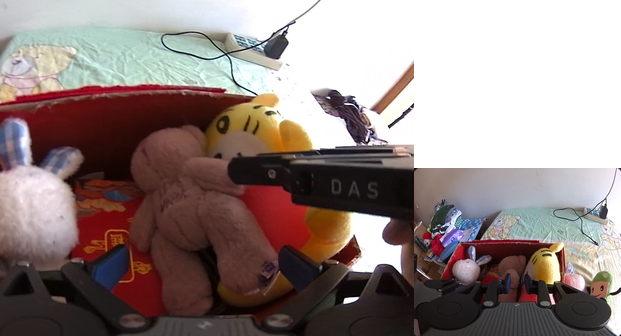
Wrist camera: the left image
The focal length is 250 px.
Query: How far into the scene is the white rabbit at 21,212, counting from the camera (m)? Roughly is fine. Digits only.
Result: 0.10
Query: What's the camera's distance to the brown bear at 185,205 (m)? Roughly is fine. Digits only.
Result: 0.18
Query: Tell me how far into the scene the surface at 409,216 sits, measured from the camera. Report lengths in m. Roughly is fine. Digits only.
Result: 0.06
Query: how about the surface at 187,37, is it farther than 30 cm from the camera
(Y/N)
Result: Y.
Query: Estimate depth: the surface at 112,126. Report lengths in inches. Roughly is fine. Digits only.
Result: 8
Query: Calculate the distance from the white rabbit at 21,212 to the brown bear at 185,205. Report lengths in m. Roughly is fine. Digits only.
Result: 0.11
